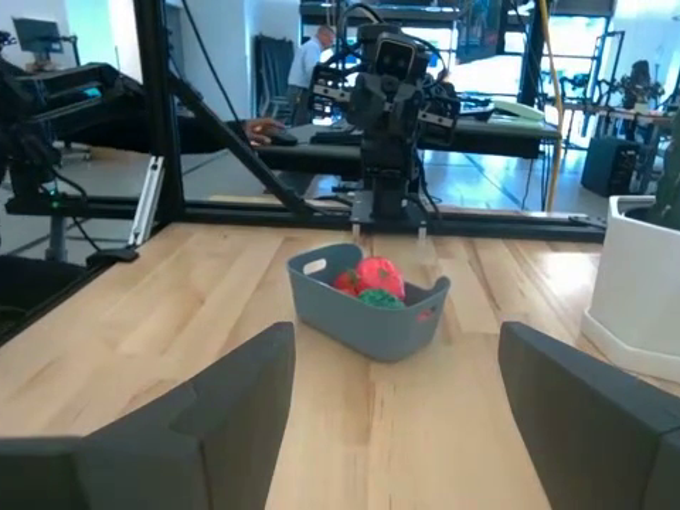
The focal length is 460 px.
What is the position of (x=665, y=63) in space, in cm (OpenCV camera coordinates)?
(279.8, -165.2, 380.8)

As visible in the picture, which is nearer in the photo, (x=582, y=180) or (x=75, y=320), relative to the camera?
(x=75, y=320)

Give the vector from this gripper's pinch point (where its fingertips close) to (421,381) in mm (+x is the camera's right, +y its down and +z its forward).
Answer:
(54, 88, 279)

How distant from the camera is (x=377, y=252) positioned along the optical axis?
2.200 ft

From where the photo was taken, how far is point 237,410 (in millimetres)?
69

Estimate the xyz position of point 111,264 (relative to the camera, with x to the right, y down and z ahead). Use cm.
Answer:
(-29.5, 1.2, 60.7)

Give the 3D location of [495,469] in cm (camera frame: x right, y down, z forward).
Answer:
(10.4, 14.3, 30.0)

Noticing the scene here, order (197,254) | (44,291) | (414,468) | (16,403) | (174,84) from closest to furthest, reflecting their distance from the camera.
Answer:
(414,468)
(16,403)
(44,291)
(197,254)
(174,84)

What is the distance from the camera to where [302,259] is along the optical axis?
1.608 feet

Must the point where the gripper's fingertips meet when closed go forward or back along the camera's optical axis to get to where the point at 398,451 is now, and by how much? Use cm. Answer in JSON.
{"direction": "forward", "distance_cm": 20.6}

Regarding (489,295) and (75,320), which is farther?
(489,295)

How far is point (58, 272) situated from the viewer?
0.592 m

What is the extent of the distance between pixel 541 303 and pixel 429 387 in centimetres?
22.5

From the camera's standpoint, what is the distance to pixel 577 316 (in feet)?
1.648

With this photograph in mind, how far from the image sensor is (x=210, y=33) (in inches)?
188.08

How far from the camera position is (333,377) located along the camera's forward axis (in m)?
0.392

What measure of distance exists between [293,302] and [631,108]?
4.511 meters

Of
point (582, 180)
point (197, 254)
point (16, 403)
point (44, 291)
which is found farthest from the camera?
point (582, 180)

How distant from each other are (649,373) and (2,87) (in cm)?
92.7

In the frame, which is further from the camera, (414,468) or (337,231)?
(337,231)

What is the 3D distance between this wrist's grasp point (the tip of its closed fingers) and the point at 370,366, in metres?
0.311

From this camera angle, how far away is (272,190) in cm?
74.7

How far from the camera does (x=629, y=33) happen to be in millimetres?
3849

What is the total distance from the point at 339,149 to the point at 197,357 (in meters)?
0.788

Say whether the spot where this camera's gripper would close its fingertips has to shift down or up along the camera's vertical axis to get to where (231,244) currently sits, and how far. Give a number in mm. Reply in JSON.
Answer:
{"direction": "up", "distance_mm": 35}

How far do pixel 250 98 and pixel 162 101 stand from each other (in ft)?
14.903

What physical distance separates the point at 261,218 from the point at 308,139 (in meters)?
0.467
